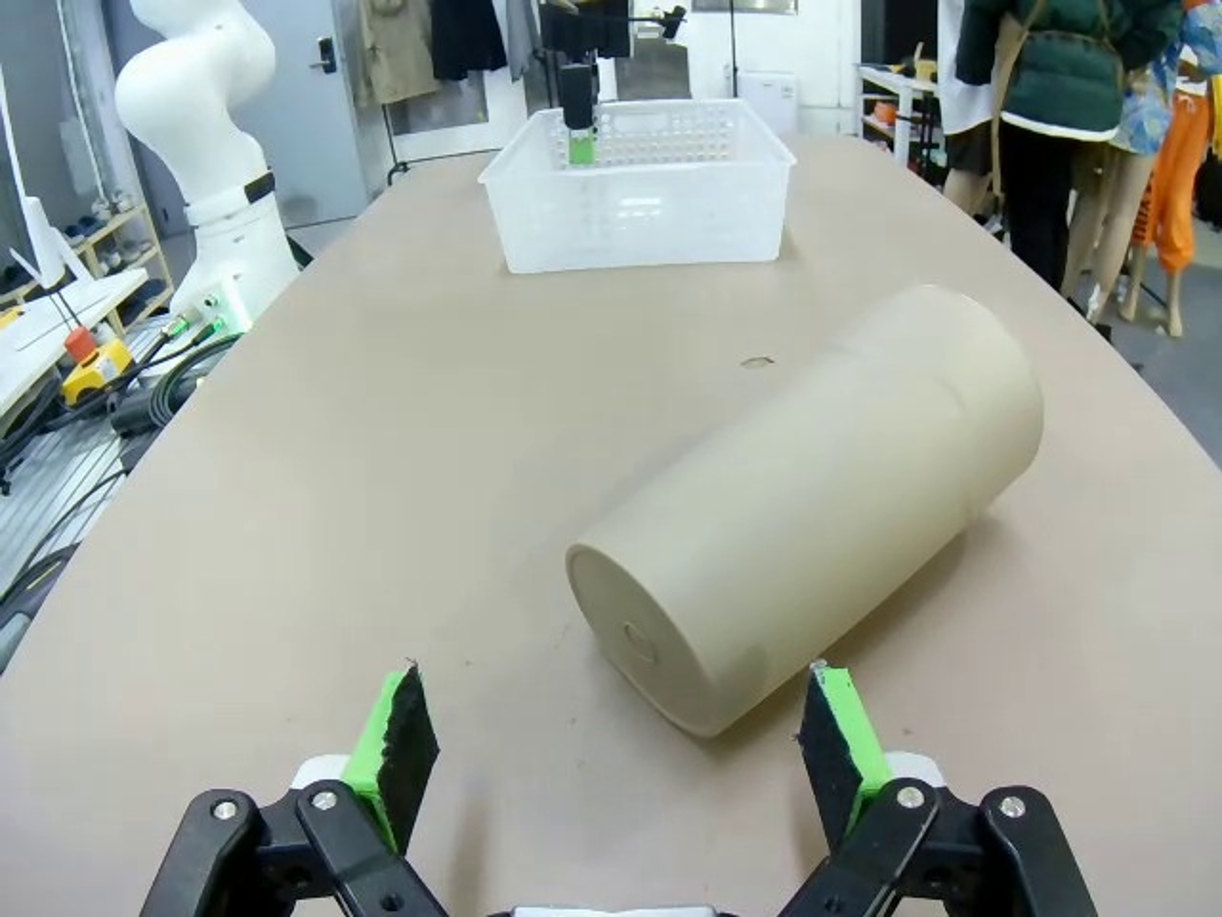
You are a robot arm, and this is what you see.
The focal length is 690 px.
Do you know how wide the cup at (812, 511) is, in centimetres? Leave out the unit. 6.6
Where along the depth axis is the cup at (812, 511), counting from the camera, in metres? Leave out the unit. 0.171
